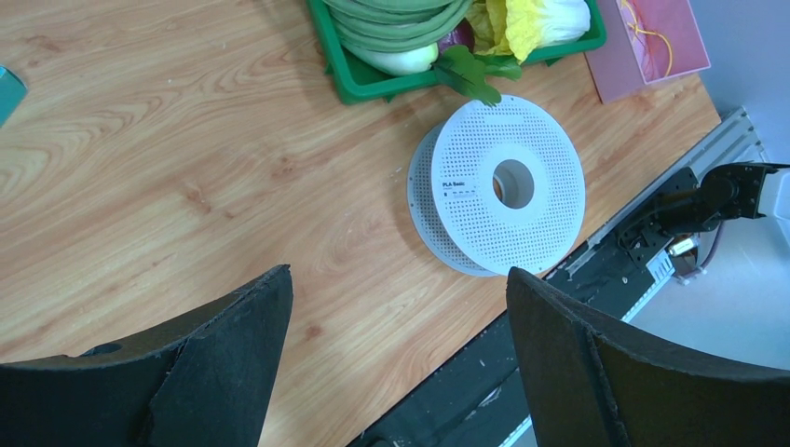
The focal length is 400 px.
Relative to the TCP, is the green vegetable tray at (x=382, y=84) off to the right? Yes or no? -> no
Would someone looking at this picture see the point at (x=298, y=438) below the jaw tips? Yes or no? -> yes
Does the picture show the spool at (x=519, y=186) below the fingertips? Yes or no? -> no
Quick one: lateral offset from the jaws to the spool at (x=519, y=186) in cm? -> right 13.6 cm
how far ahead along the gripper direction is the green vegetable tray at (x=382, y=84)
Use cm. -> 27.6 cm
